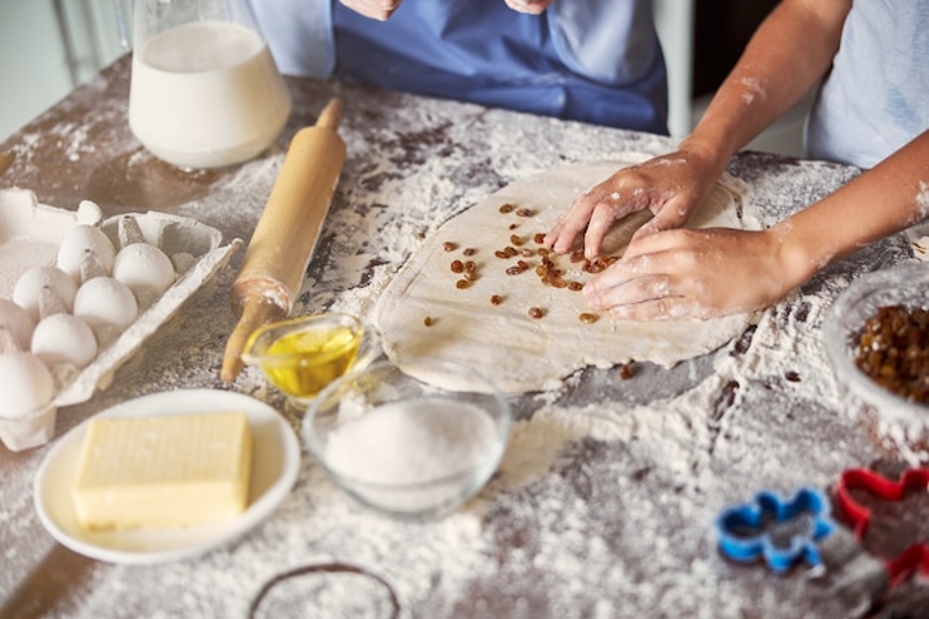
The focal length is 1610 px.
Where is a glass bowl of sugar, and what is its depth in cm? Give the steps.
Location: (410, 435)
Opposite edges: (303, 437), (509, 432)
Apparent size = sqrt((509 - 303)**2 + (437 - 432)**2) = 206 px
True size ~ 14.4 cm
Distance = focal length * true size / apparent size = 1610 * 14.4 / 206 = 112.5 cm
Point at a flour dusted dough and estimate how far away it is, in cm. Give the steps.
Location: (508, 322)
Opposite edges: (374, 310), (751, 224)
Apparent size = sqrt((751 - 374)**2 + (310 - 224)**2) = 387 px
True size ~ 31.1 cm
Distance = focal length * true size / apparent size = 1610 * 31.1 / 387 = 129.4 cm
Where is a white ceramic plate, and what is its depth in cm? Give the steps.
Location: (169, 541)
Opposite edges: (39, 517), (297, 446)
Apparent size = sqrt((297 - 39)**2 + (517 - 446)**2) = 268 px
True size ~ 18.6 cm
Distance = focal length * true size / apparent size = 1610 * 18.6 / 268 = 111.7 cm
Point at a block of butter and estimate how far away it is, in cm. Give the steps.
Location: (163, 471)
Opposite edges: (74, 484), (251, 456)
Apparent size = sqrt((251 - 74)**2 + (484 - 456)**2) = 179 px
True size ~ 12.2 cm
Distance = focal length * true size / apparent size = 1610 * 12.2 / 179 = 109.7 cm
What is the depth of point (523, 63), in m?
1.655
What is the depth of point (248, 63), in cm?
146.8
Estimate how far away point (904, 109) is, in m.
1.478
